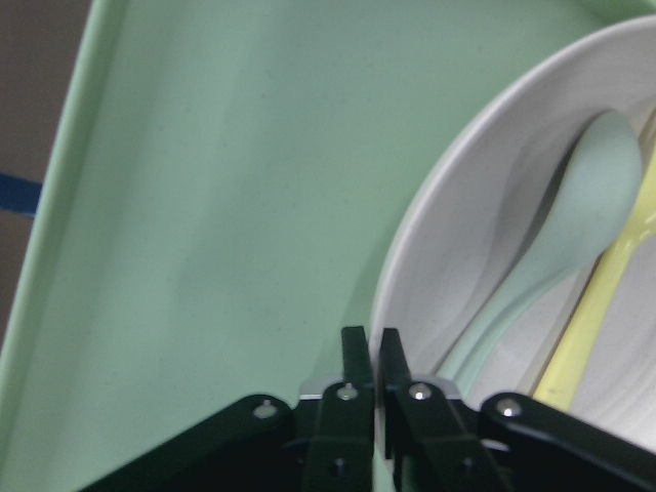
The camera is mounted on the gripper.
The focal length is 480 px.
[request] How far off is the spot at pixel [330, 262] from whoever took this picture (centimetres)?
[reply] 19 cm
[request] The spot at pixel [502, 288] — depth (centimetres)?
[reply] 20 cm
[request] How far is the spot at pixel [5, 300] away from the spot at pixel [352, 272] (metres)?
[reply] 0.12 m
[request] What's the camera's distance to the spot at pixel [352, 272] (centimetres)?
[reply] 19 cm
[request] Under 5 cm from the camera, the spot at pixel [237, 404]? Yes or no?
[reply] No
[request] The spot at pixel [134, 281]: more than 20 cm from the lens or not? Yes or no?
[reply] No
